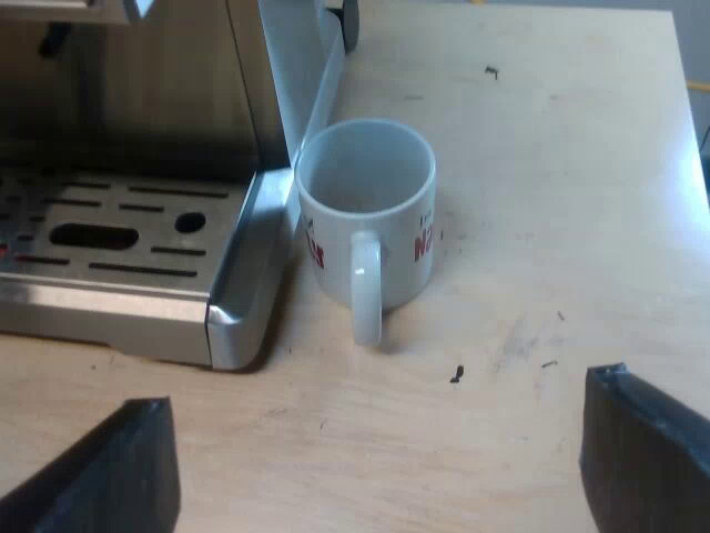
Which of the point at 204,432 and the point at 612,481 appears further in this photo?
the point at 204,432

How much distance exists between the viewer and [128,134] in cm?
44.9

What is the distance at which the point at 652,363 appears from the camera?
40.8 centimetres

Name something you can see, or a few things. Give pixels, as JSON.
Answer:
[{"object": "white mug", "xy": [366, 212]}]

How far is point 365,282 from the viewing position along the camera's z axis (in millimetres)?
362

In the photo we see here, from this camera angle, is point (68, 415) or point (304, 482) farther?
point (68, 415)

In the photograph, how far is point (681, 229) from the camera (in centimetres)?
46.9

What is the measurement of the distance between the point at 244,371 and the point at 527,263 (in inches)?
7.87

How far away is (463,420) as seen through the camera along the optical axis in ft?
1.288

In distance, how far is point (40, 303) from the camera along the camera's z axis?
0.398m

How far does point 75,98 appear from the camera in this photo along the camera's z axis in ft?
1.408

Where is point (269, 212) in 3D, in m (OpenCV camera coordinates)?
(-0.061, -0.042, 0.427)

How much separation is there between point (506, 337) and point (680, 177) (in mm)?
194

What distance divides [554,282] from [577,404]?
0.290 ft

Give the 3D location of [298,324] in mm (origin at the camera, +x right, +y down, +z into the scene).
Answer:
(-43, 30, 438)

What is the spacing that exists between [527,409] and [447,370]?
52 millimetres

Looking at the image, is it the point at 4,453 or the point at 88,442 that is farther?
the point at 4,453

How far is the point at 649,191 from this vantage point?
492 millimetres
